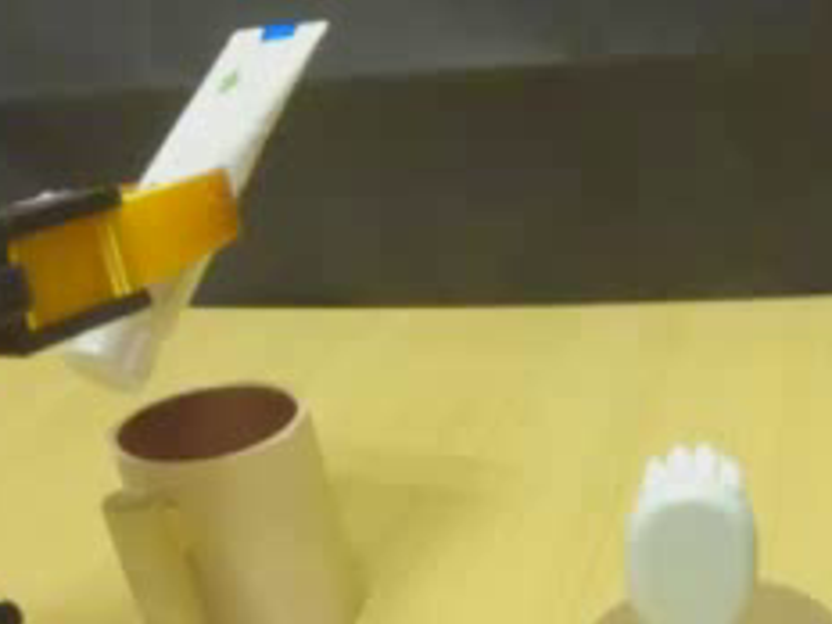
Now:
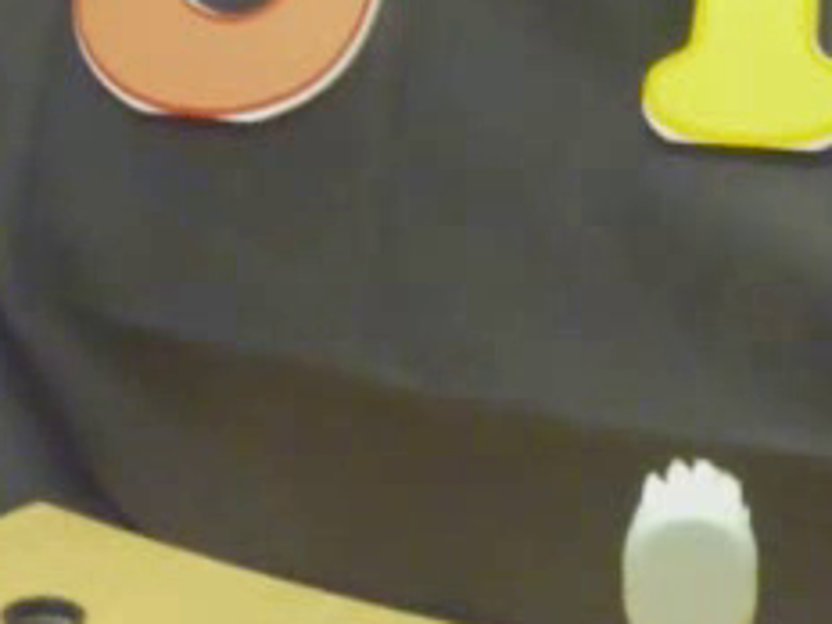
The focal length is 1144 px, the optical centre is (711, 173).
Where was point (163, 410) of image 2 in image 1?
[14, 170]
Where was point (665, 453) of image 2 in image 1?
[402, 95]
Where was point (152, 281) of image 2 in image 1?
out of view
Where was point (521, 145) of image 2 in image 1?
out of view
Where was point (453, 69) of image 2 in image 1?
out of view
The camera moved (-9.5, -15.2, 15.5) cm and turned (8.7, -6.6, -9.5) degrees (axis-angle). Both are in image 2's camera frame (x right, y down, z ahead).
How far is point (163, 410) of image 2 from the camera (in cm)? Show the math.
In image 1: (14, 170)
Lens distortion: too large to triangulate
Estimated depth ≈ 73.3 cm
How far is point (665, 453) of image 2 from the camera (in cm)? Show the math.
In image 1: (402, 95)
Lens distortion: too large to triangulate
Estimated depth ≈ 63.8 cm
